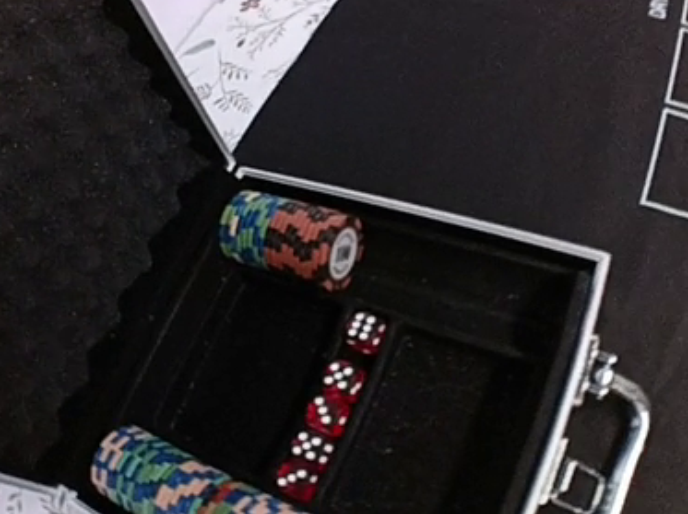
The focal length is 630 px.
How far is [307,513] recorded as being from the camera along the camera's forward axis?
0.261 m

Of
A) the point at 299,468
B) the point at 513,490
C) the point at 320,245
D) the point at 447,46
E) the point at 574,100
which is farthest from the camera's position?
the point at 447,46

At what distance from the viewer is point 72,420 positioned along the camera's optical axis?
0.287 meters

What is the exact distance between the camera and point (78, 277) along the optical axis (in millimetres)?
277

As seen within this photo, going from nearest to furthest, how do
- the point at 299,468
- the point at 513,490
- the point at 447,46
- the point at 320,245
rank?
the point at 513,490 < the point at 299,468 < the point at 320,245 < the point at 447,46

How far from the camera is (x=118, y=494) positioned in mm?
266

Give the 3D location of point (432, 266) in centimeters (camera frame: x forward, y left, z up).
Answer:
(31.4, -4.5, -0.5)

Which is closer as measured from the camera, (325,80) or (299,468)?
(299,468)

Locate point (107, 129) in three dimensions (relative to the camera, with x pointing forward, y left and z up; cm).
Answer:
(26.6, 10.6, 5.8)

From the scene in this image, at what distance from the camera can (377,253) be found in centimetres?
32.9

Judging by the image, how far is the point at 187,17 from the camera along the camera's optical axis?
1.557 ft

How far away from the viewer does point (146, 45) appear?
260 mm

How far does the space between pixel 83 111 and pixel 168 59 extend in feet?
0.154

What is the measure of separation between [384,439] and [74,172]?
0.185m

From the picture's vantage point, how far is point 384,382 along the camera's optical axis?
0.971 feet

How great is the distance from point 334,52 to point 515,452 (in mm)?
297

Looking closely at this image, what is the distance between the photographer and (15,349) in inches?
9.71

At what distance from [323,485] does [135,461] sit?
0.087 metres

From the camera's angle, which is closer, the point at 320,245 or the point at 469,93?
the point at 320,245

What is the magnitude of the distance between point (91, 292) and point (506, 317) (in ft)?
0.658

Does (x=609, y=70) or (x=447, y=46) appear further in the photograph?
(x=447, y=46)

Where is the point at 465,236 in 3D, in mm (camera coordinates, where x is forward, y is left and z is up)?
(300, -59, 10)

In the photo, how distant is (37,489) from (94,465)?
3.1 cm
